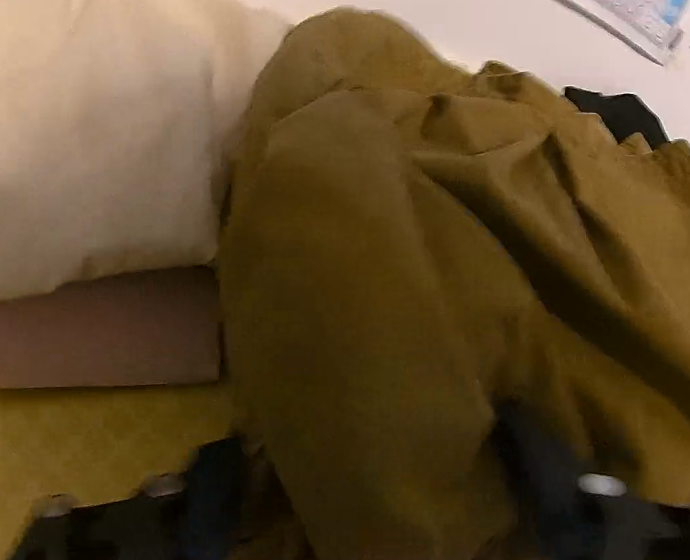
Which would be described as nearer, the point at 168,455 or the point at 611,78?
the point at 168,455

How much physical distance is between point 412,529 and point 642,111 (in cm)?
42.3

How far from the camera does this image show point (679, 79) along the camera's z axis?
0.941 feet

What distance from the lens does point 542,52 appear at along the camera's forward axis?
0.917 ft

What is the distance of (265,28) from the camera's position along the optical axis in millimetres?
138

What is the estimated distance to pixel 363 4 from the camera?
0.244m

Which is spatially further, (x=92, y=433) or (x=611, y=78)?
(x=611, y=78)

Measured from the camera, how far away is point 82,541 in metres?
0.056

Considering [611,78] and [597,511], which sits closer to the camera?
[597,511]

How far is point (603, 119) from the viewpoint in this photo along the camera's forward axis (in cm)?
28.7

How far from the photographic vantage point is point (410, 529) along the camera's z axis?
7.2 cm

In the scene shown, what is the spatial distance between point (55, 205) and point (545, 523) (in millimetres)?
125

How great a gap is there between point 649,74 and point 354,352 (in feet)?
1.394

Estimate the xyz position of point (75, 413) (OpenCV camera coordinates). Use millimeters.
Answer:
(-91, 42, 110)

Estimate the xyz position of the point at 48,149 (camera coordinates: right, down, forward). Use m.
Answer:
(-0.073, -0.032, 0.077)

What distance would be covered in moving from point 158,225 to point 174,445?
0.068 m

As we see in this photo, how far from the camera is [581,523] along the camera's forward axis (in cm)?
5.7
